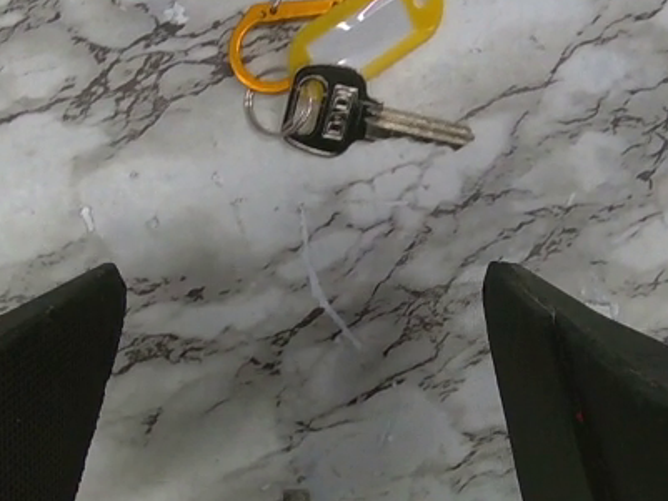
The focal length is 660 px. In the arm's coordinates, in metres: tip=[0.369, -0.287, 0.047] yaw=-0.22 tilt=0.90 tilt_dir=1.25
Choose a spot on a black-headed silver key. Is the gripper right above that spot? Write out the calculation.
Black-headed silver key: pixel (350, 117)
Spot straight below the gripper: (294, 267)
Offset right in the picture ~ 0.014 m
Offset up in the picture ~ 0.041 m
Picture right, in the arm's axes = (cos(yaw), sin(yaw)) = (cos(-0.22), sin(-0.22)) = (0.976, -0.218)
Picture up, in the arm's axes = (-sin(yaw), cos(yaw)) = (0.218, 0.976)
Move = offset right * picture right + offset up * picture up = 0.014 * (0.976, -0.218) + 0.041 * (0.218, 0.976) = (0.023, 0.037) m
New position = tip + move = (0.369, -0.287) + (0.023, 0.037) = (0.392, -0.250) m
Length of the move = sqrt(0.023**2 + 0.037**2) = 0.044 m
Lined up (within 0.02 m)? 0.044 >= 0.02, so no
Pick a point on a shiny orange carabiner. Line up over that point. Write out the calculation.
Shiny orange carabiner: pixel (272, 12)
Spot straight below the gripper: (294, 267)
Offset right in the picture ~ -0.007 m
Offset up in the picture ~ 0.069 m
Picture right, in the arm's axes = (cos(yaw), sin(yaw)) = (cos(-0.22), sin(-0.22)) = (0.976, -0.218)
Picture up, in the arm's axes = (-sin(yaw), cos(yaw)) = (0.218, 0.976)
Move = offset right * picture right + offset up * picture up = -0.007 * (0.976, -0.218) + 0.069 * (0.218, 0.976) = (0.008, 0.069) m
New position = tip + move = (0.369, -0.287) + (0.008, 0.069) = (0.377, -0.218) m
Length of the move = sqrt(0.008**2 + 0.069**2) = 0.069 m
Lined up already (within 0.02 m)? 0.069 >= 0.02, so no
